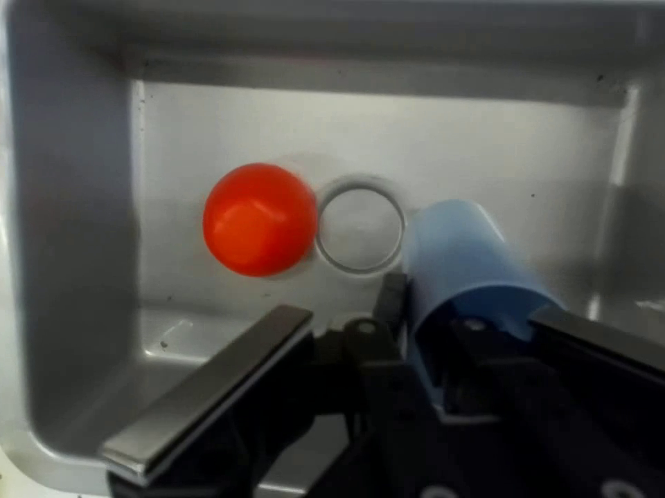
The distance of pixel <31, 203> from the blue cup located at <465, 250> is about 0.147 meters.
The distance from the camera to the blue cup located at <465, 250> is 0.155 meters.
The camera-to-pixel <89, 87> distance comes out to 0.195 meters.
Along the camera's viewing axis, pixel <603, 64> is 0.183 meters out.
